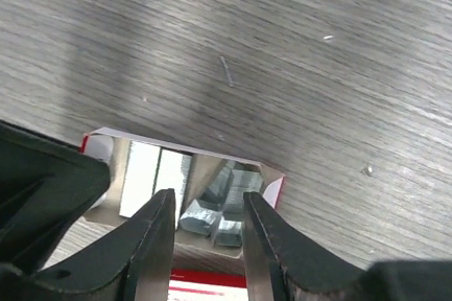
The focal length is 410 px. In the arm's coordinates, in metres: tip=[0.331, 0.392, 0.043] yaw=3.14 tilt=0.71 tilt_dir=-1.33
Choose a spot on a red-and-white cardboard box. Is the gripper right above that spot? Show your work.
Red-and-white cardboard box: pixel (106, 143)
Spot straight below the gripper: (217, 186)
Error right in the picture ≈ -0.046 m
Error up in the picture ≈ 0.017 m
Picture right, in the arm's axes = (cos(yaw), sin(yaw)) = (cos(3.14), sin(3.14)) = (-1.000, 0.002)
Picture up, in the arm's axes = (-sin(yaw), cos(yaw)) = (-0.002, -1.000)
Move = error right × picture right + error up × picture up = -0.046 × (-1.000, 0.002) + 0.017 × (-0.002, -1.000) = (0.046, -0.017) m
New position = tip + move = (0.331, 0.392) + (0.046, -0.017) = (0.377, 0.375) m
Distance to move = √(0.046² + (-0.017)²) = 0.049 m
Lined up (within 0.02 m)? 0.049 ≥ 0.02, so no
